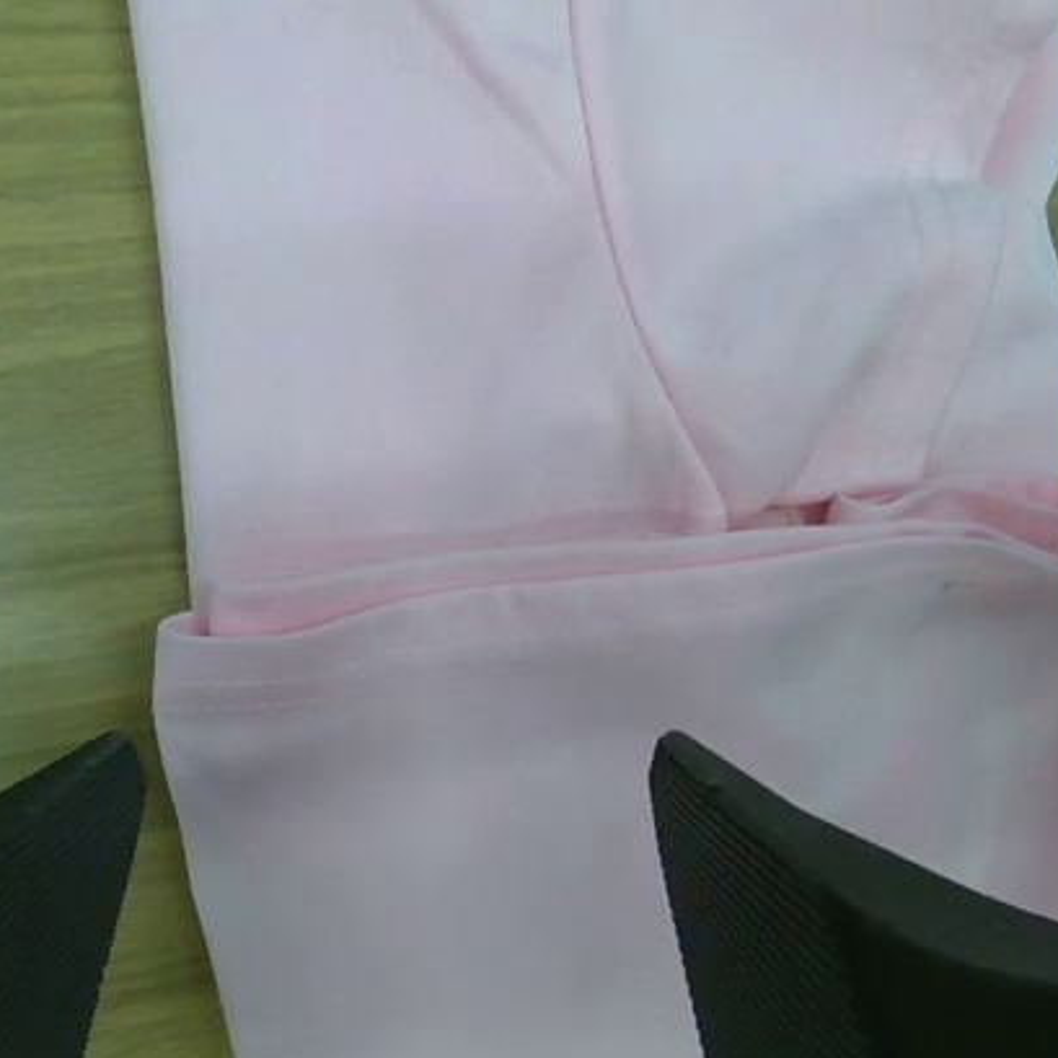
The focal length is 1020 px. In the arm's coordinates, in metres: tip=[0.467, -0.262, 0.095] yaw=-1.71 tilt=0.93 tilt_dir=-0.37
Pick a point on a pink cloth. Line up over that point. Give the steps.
Pink cloth: at (619, 332)
Going straight down, the gripper lands at: (305, 720)
Gap right in the picture ≈ 0.069 m
Gap up in the picture ≈ 0.086 m
Picture right, in the arm's axes = (cos(yaw), sin(yaw)) = (cos(-1.71), sin(-1.71)) = (-0.139, -0.990)
Picture up, in the arm's axes = (-sin(yaw), cos(yaw)) = (0.990, -0.139)
Move = gap right * picture right + gap up * picture up = 0.069 * (-0.139, -0.990) + 0.086 * (0.990, -0.139) = (0.076, -0.080) m
Goal = tip + move = (0.467, -0.262) + (0.076, -0.080) = (0.543, -0.342) m
Distance to move = sqrt(0.076^2 + (-0.080)^2) = 0.110 m
Lined up before the move (within 0.02 m)? 0.110 >= 0.02, so no
